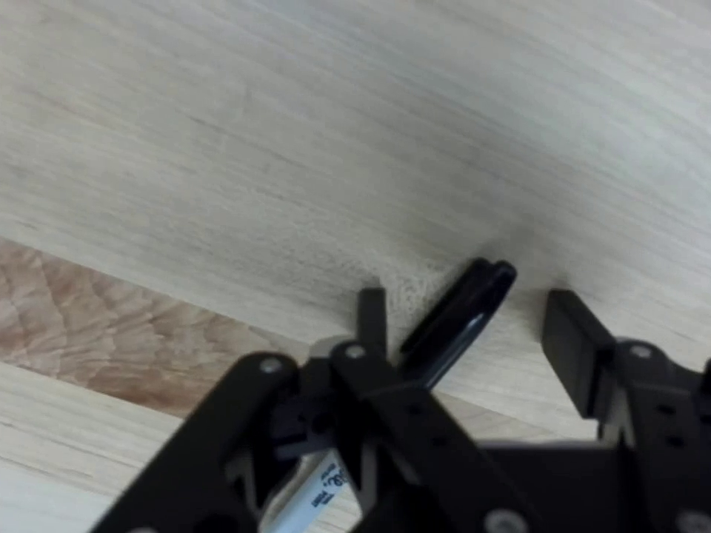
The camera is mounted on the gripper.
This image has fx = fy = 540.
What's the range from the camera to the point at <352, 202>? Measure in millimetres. Around 156 millimetres.
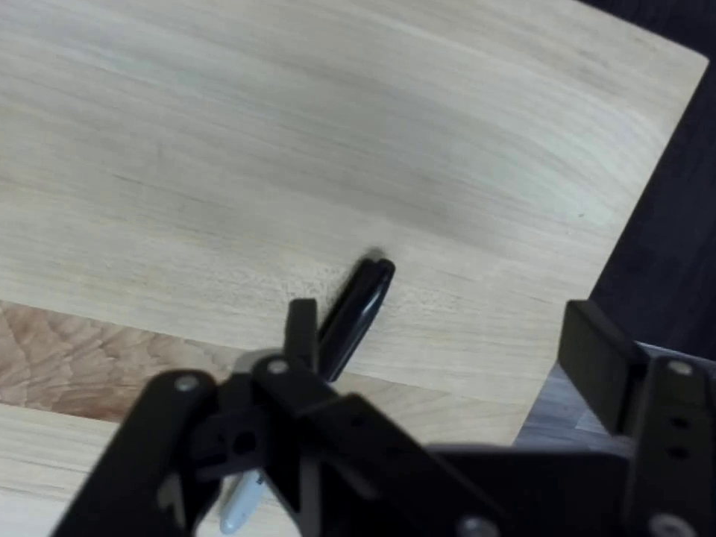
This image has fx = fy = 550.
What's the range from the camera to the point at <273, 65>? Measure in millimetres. Around 174 millimetres.
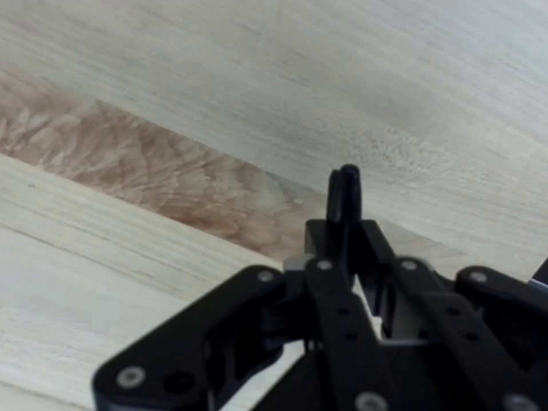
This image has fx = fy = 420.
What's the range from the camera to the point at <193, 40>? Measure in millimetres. Around 174 millimetres.
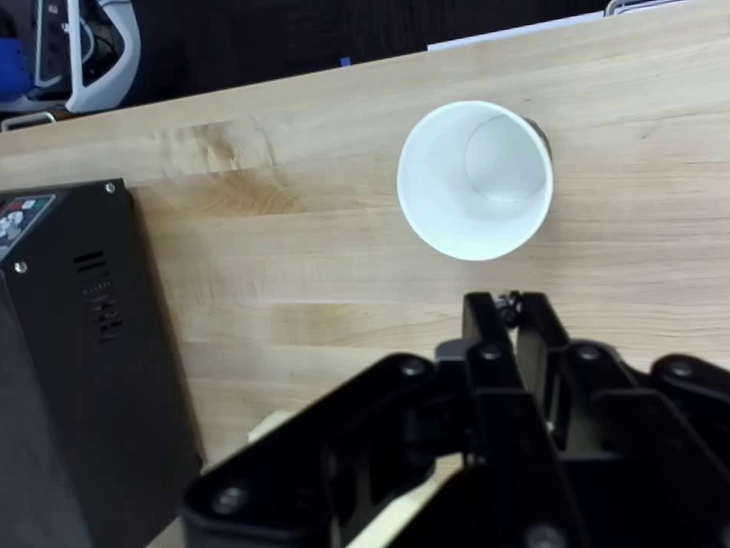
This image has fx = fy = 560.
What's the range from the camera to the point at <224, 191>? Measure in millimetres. Around 512 millimetres.
